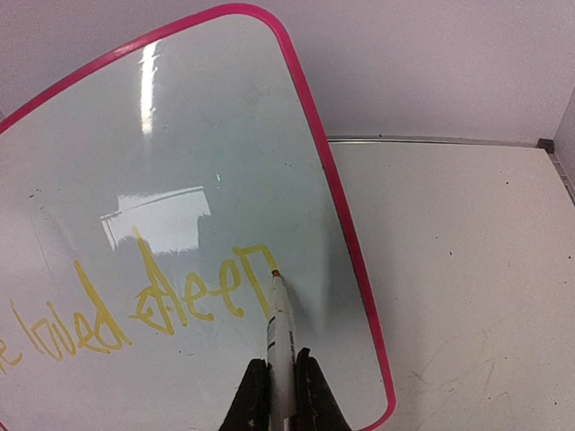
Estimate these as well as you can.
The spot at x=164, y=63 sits 12 cm from the camera.
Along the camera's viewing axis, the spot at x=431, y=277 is 28 cm out.
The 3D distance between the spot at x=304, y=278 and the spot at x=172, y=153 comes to 9 cm.
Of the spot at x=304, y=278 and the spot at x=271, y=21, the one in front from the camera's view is the spot at x=271, y=21.
